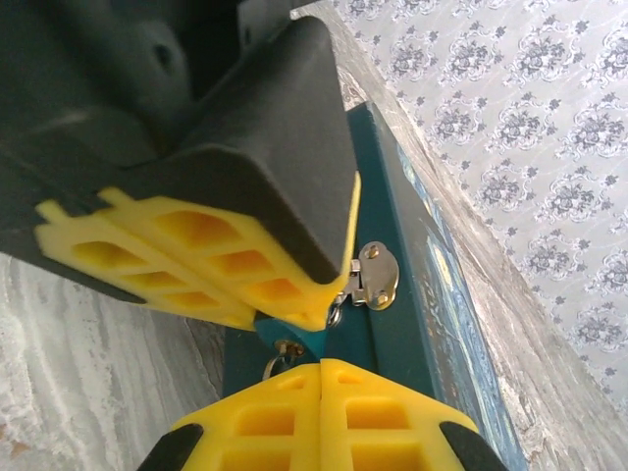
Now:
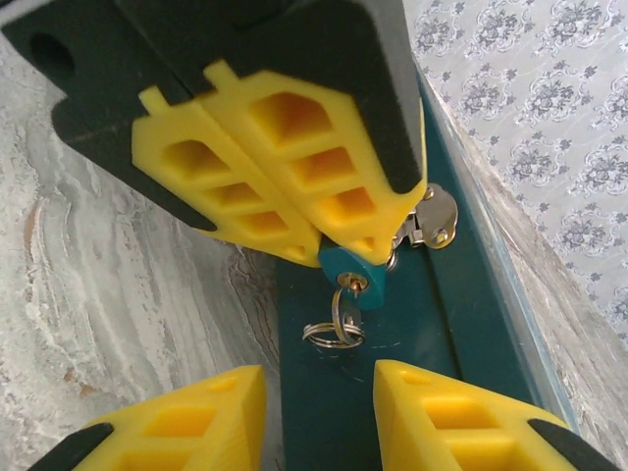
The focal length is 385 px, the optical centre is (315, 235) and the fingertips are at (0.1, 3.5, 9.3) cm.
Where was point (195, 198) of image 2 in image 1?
[117, 281]
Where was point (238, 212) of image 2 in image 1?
[165, 292]
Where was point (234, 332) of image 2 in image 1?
[187, 375]
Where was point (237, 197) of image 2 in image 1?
[161, 281]
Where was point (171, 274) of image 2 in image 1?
[122, 316]
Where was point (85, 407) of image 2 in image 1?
[16, 468]
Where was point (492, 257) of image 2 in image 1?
[431, 320]
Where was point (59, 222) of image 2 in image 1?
[2, 265]
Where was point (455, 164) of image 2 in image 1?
[405, 222]
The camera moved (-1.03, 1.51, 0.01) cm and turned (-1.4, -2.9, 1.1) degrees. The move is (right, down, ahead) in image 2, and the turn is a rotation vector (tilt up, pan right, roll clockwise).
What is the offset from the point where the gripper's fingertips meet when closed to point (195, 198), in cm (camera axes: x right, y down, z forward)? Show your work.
Match in image 1: (117, 281)
Lens distortion: small
Corrected for the turn = (117, 281) rotated by (1.4, 2.9, -1.1) degrees = (142, 274)
Disparity in y = 274 − 198 = 76 px
Pixels from centre = 274 − 235 = 39 px
Depth = (focal length × move down − pixels from centre × move ahead) ÷ disparity = (385 × 1.51 − 39 × 0.01) ÷ 76 = (581.35 − 0.39) ÷ 76 = 580.96 ÷ 76 = 7.6 cm
Right of the camera = (x − centre x) × depth ÷ focal length = (195 − 315) × 7.6 ÷ 385 = -2.4 cm
Down from the camera = (y − centre y) × depth ÷ focal length = (198 − 235) × 7.6 ÷ 385 = -0.7 cm
From the fingertips = (right, down, depth) − fingertips = (-2.4, -0.7, 7.6) − (0.1, 3.5, 9.3) = (-2.5, -4.2, -1.7) cm
Between the fingers? no
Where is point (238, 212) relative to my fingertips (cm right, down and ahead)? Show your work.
Match in image 1: (165, 292)
Lens distortion: small
Corrected for the turn = (165, 292) rotated by (1.4, 2.9, -1.1) degrees = (188, 284)
Disparity in y = 284 − 212 = 72 px
Pixels from centre = 284 − 235 = 49 px
Depth = (focal length × move down − pixels from centre × move ahead) ÷ disparity = (385 × 1.51 − 49 × 0.01) ÷ 72 = (581.35 − 0.49) ÷ 72 = 580.86 ÷ 72 = 8.1 cm
Right of the camera = (x − centre x) × depth ÷ focal length = (238 − 315) × 8.1 ÷ 385 = -1.6 cm
Down from the camera = (y − centre y) × depth ÷ focal length = (212 − 235) × 8.1 ÷ 385 = -0.5 cm
From the fingertips = (right, down, depth) − fingertips = (-1.6, -0.5, 8.1) − (0.1, 3.5, 9.3) = (-1.7, -4.0, -1.2) cm
Between the fingers? no
